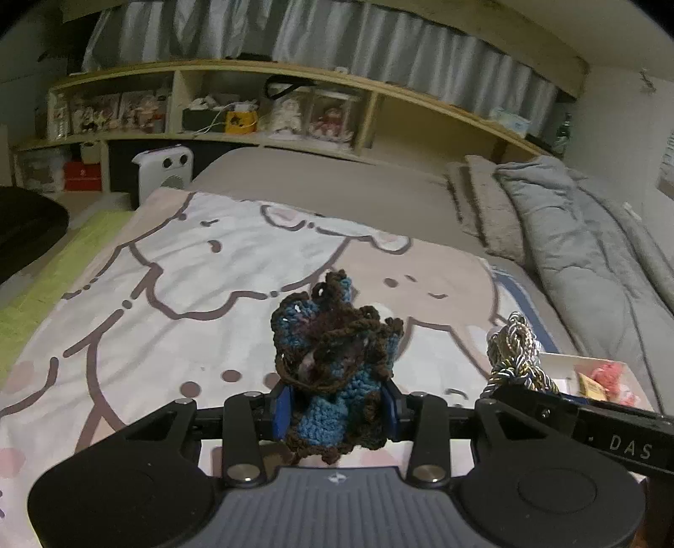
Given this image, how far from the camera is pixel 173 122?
0.888 meters

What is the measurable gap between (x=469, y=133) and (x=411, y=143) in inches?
10.69

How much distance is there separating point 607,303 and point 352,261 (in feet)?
1.876

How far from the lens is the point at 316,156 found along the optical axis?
98.0 cm

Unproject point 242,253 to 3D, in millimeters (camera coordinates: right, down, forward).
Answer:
(-142, -82, 456)

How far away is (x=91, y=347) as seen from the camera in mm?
249

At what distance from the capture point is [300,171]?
32.42 inches

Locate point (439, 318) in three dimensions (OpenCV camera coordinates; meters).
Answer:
(0.154, 0.015, 0.457)

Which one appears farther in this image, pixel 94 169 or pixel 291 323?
pixel 94 169

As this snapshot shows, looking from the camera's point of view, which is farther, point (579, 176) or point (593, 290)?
point (579, 176)

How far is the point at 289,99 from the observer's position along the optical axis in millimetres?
941

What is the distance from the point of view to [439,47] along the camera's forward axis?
37.01 inches

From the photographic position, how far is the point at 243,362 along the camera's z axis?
0.310 metres

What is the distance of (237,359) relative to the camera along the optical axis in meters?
0.312

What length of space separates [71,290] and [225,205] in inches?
12.78

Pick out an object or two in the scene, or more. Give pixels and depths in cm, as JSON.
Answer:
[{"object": "white heater", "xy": [164, 169], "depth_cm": 84.0}, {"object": "wooden shelf", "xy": [274, 69], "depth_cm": 79.1}, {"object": "cartoon-print blanket", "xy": [177, 295], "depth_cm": 34.9}]

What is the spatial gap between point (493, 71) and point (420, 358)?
140.8cm

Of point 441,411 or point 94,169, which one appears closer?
point 441,411
